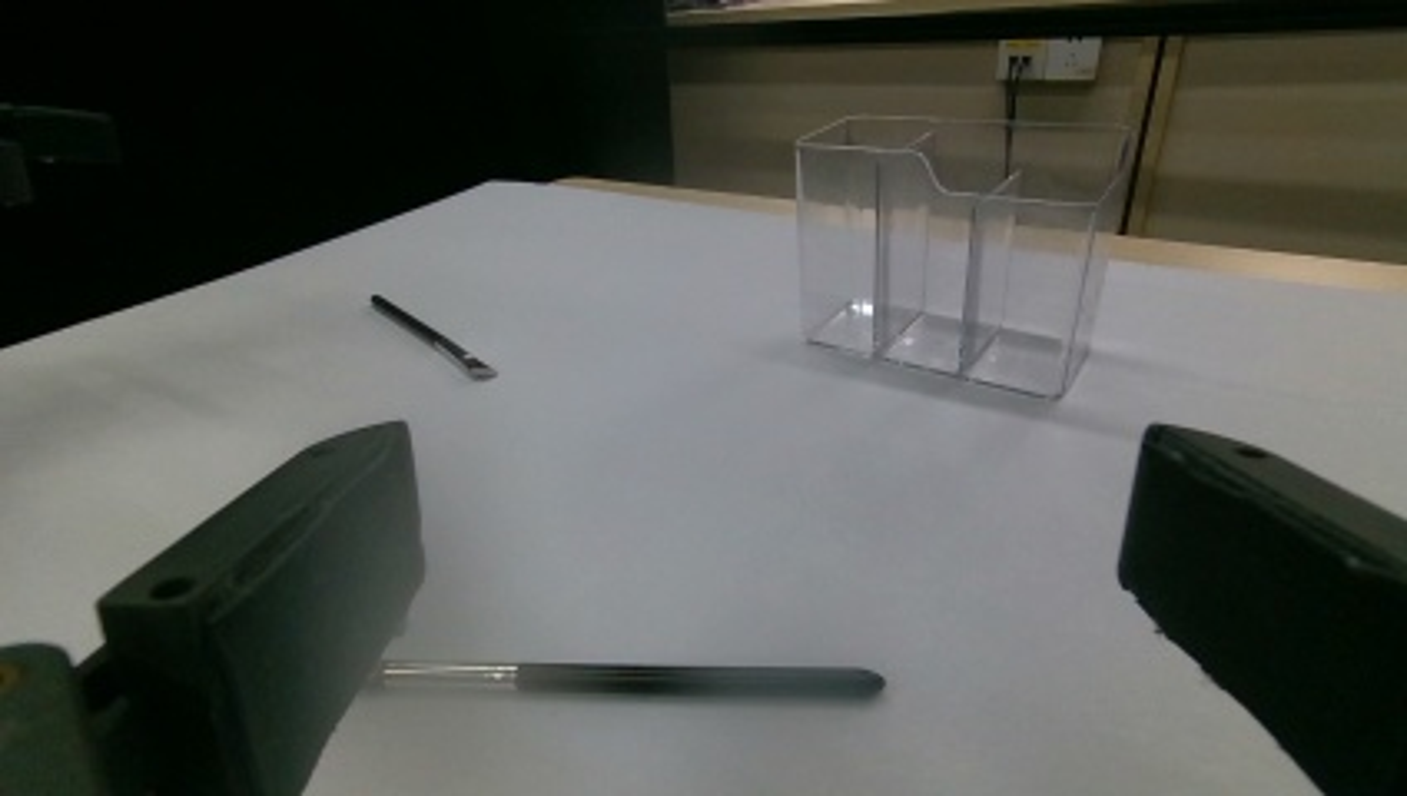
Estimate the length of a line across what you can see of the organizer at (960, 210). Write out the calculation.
Real span: about 11.9 cm
Opposite edges: (952, 375), (965, 120)
Apparent span = sqrt((965 - 952)^2 + (375 - 120)^2) = 255 px
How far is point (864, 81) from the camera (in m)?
1.550
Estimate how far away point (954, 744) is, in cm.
18.1
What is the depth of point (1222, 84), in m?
1.222
